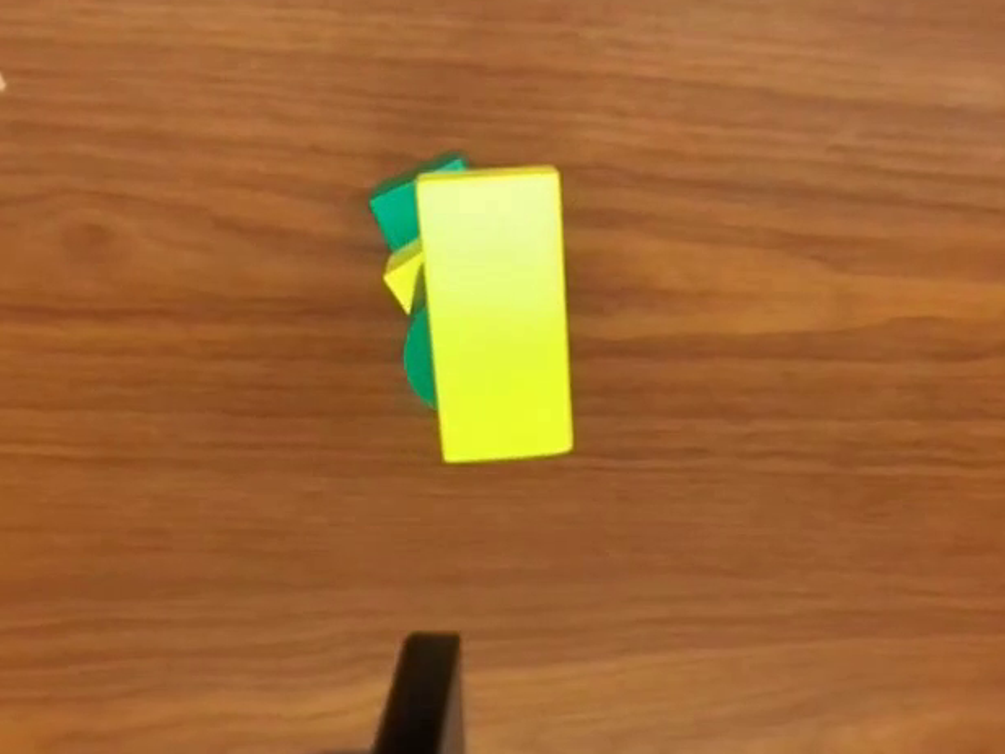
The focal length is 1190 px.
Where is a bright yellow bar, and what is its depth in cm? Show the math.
Location: (484, 207)
Edge pixels: (486, 170), (507, 458)
Apparent size = √((507 - 486)² + (458 - 170)²) = 289 px
Actual size ≈ 5.7 cm
Distance from the camera = focal length × actual size / apparent size = 1190 × 5.7 / 289 = 23.5 cm
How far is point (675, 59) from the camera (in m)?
0.35
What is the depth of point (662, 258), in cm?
37.4
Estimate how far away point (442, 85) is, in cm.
35.0
